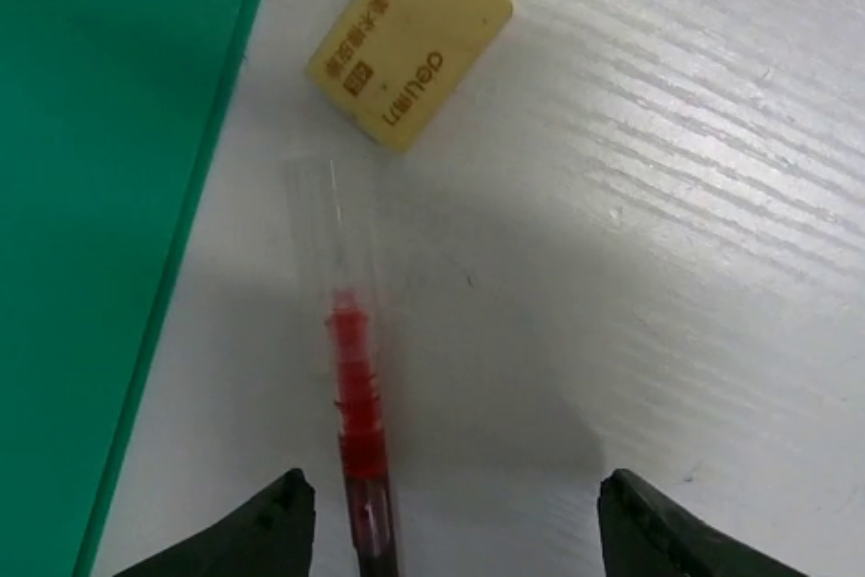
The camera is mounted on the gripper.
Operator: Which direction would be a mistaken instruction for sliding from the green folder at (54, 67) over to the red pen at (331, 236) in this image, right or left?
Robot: Left
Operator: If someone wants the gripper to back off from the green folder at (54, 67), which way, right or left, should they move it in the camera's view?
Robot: Right
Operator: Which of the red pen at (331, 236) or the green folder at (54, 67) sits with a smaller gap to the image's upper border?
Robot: The green folder
